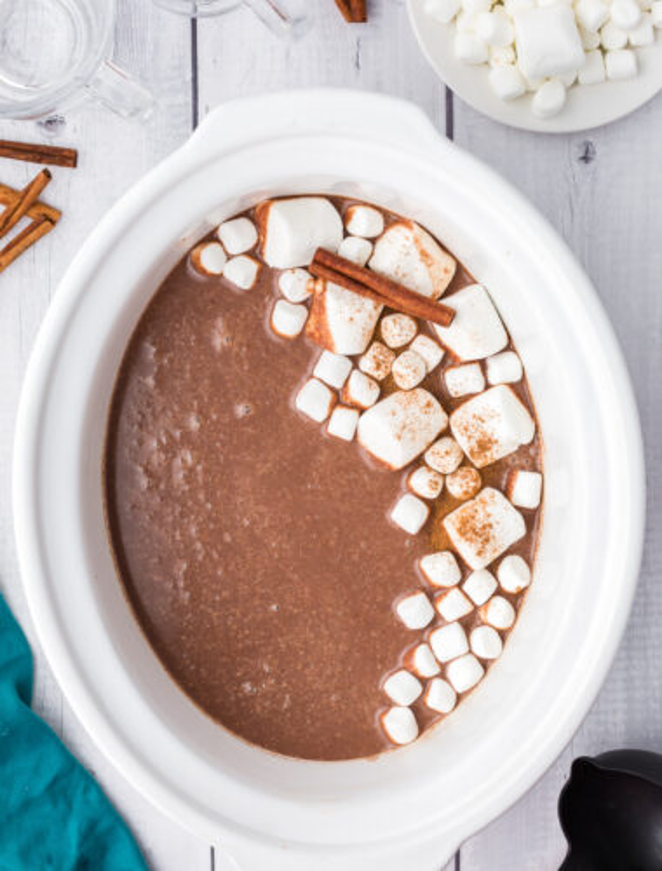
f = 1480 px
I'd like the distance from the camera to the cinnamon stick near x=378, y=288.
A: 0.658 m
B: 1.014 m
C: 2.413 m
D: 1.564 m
A
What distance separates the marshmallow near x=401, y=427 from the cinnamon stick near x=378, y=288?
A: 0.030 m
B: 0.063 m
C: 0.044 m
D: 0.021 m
B
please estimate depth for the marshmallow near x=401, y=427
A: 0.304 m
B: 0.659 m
B
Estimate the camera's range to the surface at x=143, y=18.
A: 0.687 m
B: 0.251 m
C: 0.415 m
A
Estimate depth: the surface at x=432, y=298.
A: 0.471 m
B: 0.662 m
B
